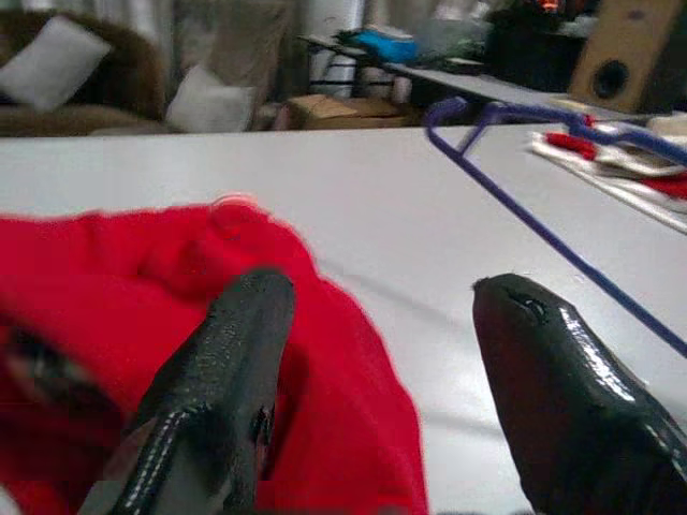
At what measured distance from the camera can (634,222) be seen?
552mm

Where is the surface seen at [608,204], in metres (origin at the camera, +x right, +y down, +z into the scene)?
(0.367, -0.073, 0.599)

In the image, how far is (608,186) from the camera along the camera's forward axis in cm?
65.2

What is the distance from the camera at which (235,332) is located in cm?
7.0

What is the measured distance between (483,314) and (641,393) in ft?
0.117

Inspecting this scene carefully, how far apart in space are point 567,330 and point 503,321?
0.048 ft

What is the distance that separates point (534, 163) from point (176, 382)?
768mm

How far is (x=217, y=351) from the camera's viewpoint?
66mm

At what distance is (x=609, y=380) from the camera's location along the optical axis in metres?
0.063

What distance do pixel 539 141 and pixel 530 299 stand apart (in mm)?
841

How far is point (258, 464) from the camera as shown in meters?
0.074

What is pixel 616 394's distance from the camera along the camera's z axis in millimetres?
61

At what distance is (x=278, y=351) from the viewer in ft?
0.288

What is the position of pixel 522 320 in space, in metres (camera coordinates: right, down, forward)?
(0.032, 0.011, 0.078)

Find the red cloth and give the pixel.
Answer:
(97, 280)
